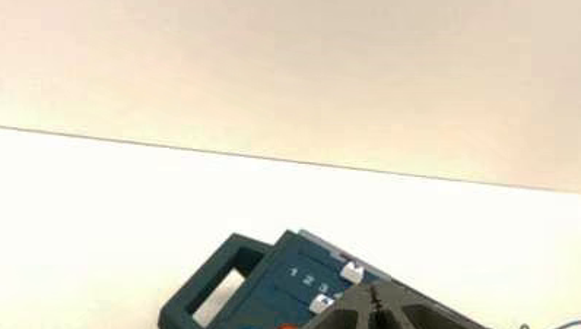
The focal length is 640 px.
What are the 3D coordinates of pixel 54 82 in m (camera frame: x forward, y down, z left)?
(0.722, -0.090, 0.259)

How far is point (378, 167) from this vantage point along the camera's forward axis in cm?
89.2

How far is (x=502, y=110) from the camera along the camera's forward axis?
0.876 m

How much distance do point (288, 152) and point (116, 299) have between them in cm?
33.3

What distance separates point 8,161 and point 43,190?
0.188ft

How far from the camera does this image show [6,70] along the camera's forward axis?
0.704m

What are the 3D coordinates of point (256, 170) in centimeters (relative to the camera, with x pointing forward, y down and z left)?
(80.5, 0.8, 4.2)

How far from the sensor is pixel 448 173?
92.8cm

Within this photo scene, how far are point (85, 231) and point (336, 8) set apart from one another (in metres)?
0.368

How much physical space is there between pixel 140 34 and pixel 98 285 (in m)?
0.279

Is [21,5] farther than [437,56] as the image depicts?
No

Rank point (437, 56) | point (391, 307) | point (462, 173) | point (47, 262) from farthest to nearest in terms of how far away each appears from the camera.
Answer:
1. point (462, 173)
2. point (437, 56)
3. point (47, 262)
4. point (391, 307)

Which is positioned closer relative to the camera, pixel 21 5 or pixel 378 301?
pixel 378 301

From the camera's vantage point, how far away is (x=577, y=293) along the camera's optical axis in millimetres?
781

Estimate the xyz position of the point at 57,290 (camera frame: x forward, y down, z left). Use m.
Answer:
(0.579, 0.114, 0.209)

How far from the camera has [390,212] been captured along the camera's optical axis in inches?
31.90

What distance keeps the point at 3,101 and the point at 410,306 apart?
0.704 meters

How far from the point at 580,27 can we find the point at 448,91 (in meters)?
0.191

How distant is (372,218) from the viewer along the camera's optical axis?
792 millimetres

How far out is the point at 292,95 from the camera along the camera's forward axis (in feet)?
2.601

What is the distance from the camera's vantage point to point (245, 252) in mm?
574

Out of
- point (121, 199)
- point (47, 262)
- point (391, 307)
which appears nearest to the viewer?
point (391, 307)

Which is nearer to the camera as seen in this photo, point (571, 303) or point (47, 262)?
point (47, 262)
